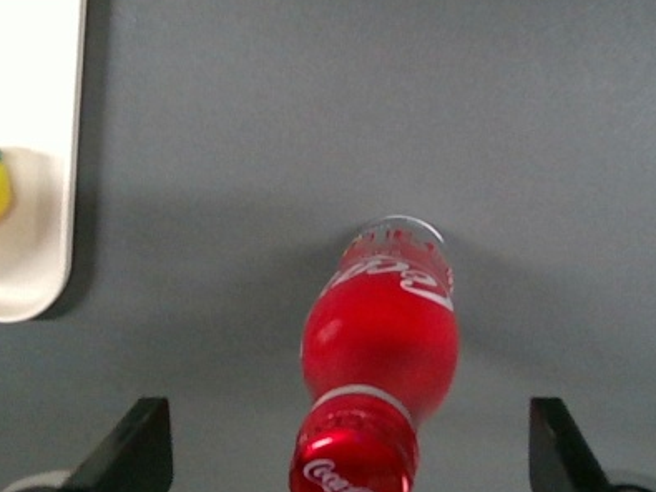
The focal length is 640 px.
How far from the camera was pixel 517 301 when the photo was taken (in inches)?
12.22

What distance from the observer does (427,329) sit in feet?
0.609

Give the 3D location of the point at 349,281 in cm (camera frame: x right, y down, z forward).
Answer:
(0.7, 1.1, 20.9)

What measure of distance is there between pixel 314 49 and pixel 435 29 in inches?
2.27

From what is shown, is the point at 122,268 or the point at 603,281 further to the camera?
the point at 122,268

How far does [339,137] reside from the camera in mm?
305

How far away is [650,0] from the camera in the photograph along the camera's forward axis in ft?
0.891

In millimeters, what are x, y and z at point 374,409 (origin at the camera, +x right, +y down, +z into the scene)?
(10, 35, 141)

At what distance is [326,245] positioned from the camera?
0.317 metres

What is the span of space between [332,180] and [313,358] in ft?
0.437

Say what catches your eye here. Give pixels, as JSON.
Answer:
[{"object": "coke bottle", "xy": [379, 374]}]

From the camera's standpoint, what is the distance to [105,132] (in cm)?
32.1

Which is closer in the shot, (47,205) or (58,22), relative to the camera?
(58,22)

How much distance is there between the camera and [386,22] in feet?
0.952

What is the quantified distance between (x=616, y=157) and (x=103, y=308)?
0.871 ft

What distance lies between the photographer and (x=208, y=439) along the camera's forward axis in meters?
0.349

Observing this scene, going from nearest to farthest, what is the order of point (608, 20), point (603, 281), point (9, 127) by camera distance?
1. point (608, 20)
2. point (603, 281)
3. point (9, 127)

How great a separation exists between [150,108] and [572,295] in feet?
0.737
